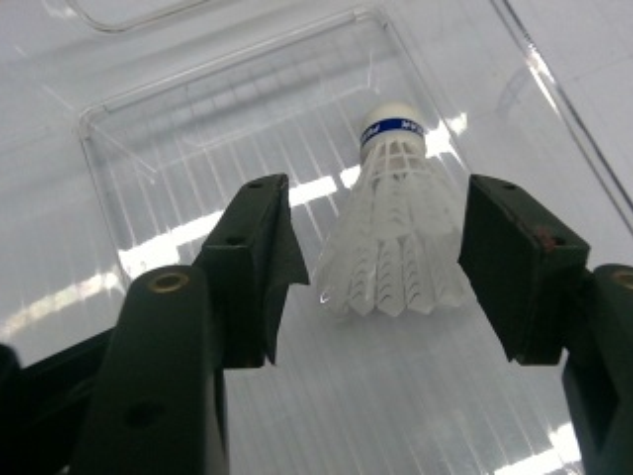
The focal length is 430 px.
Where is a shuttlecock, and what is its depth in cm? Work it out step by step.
Pixel: (388, 272)
Endpoints: (379, 108), (394, 315)
Size in pixels = sqrt((394 - 379)^2 + (315 - 108)^2) = 208 px
True size: about 8.0 cm
Distance from the camera = focal length * true size / size in pixels = 430 * 8.0 / 208 = 16.5 cm
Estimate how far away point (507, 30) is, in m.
0.20
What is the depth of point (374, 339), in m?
0.17
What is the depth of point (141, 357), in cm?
6.0
